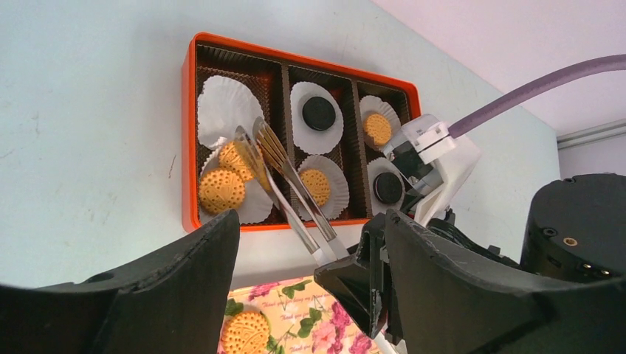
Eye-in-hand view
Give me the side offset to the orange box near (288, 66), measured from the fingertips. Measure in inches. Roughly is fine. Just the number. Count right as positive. -1
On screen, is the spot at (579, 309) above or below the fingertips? Below.
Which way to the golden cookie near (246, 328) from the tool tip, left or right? left
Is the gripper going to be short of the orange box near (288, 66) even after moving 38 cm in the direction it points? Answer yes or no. No.
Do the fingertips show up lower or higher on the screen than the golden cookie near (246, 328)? Higher.
